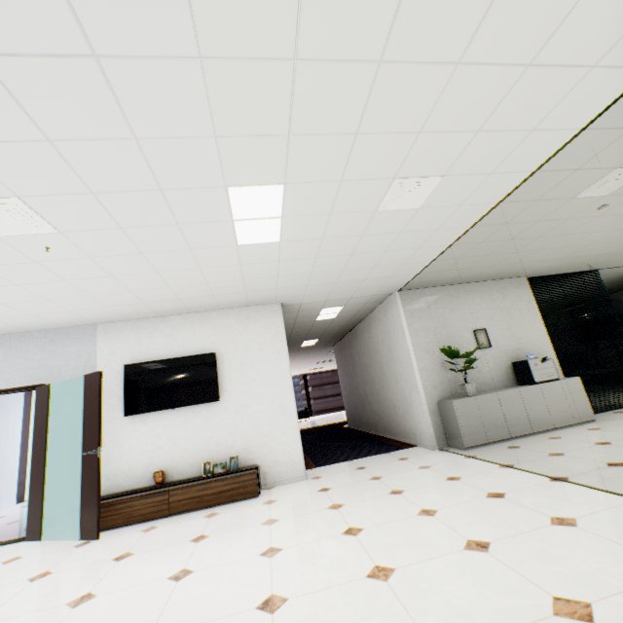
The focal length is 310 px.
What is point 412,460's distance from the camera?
5.02m

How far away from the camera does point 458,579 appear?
1.94 m

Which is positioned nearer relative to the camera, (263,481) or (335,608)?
(335,608)

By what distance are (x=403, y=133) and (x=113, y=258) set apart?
3099 millimetres

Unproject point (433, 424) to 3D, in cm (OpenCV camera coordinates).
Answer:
(221, 205, 564)

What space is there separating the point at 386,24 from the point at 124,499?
18.4 feet

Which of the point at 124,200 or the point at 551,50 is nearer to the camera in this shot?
the point at 551,50

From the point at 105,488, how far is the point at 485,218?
6468 mm

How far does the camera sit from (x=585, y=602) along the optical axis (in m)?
1.60

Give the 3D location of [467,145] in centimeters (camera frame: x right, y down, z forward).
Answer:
(130, -138, 258)

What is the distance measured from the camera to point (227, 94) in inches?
72.3

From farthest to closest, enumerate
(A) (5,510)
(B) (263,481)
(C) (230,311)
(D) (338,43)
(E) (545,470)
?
(A) (5,510) → (C) (230,311) → (B) (263,481) → (E) (545,470) → (D) (338,43)

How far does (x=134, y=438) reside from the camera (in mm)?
4832

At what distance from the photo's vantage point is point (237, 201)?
2.78 metres

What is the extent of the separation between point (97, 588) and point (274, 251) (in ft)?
11.6

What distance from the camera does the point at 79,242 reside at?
2.99 metres

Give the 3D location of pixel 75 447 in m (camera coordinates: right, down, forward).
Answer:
(-3.56, 2.05, 4.69)

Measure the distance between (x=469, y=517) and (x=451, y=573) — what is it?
2.92 ft

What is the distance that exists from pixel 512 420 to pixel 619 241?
379 cm

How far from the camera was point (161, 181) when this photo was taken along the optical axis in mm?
2406

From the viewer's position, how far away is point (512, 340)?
20.8ft

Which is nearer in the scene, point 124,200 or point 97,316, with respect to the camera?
point 124,200

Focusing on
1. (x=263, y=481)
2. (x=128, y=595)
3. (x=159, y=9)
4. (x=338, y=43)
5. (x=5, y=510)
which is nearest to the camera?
(x=159, y=9)
